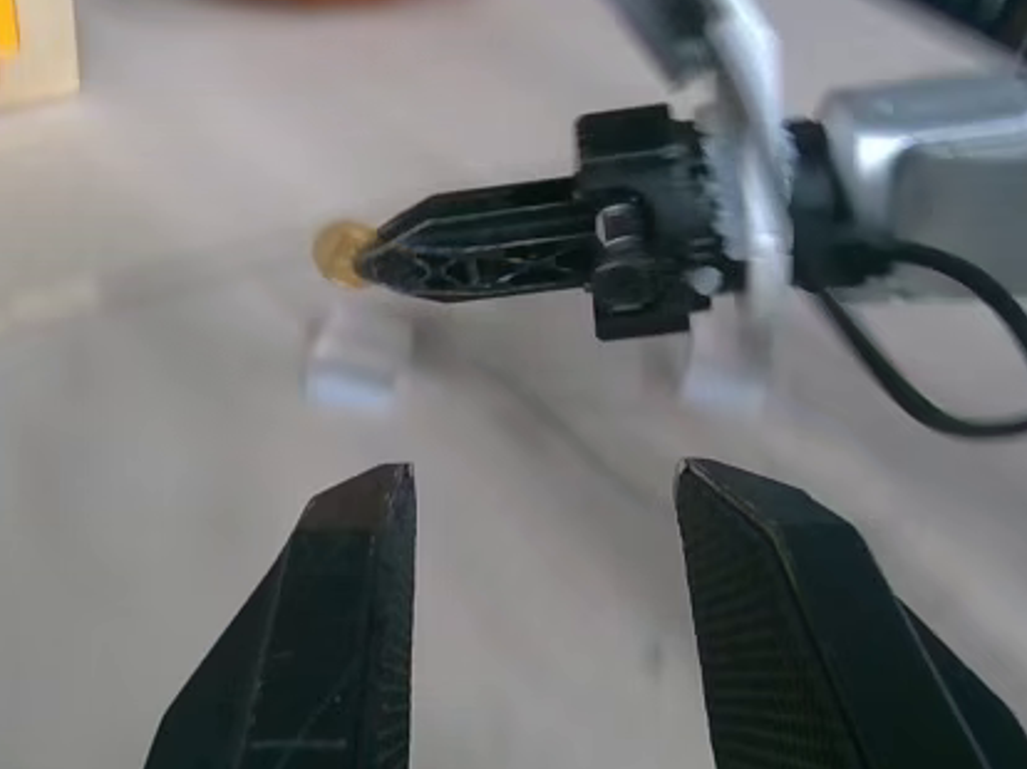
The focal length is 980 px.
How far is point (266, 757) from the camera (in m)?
0.06
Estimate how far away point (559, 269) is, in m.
0.28
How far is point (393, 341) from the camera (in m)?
0.35
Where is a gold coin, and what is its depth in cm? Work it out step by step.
Location: (343, 239)
Edge pixels: (335, 284), (349, 221)
Apparent size = sqrt((349 - 335)^2 + (284 - 221)^2) = 65 px
Real size ≈ 2.2 cm
Distance = focal length * real size / apparent size = 980 * 2.2 / 65 = 33.2 cm
